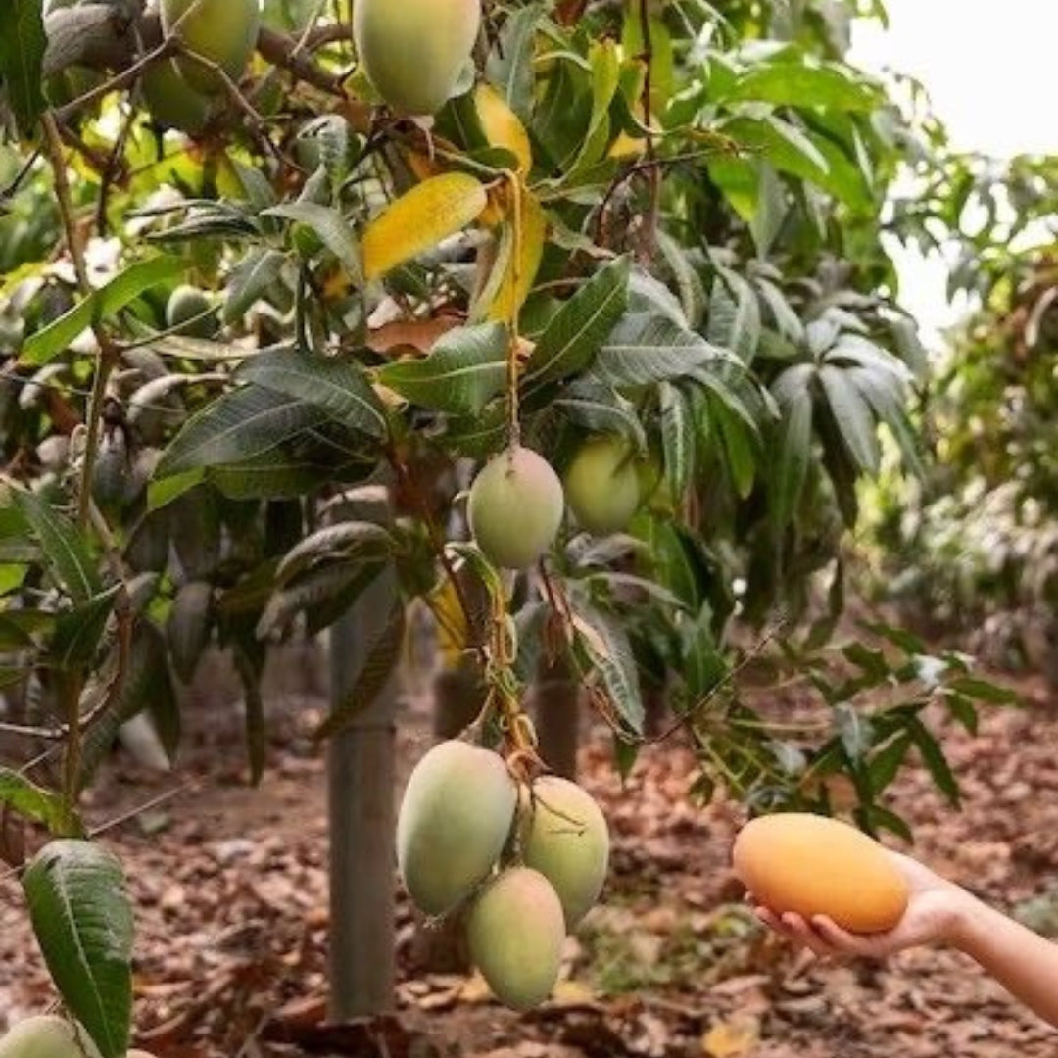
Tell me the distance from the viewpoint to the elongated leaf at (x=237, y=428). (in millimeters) 1982 mm
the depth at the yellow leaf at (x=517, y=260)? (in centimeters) 191.2 cm
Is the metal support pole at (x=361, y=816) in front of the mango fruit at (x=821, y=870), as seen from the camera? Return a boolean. False
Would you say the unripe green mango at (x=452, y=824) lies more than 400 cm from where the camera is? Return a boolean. False
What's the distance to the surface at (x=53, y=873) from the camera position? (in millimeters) 1772 mm
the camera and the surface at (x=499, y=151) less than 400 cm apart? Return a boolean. True
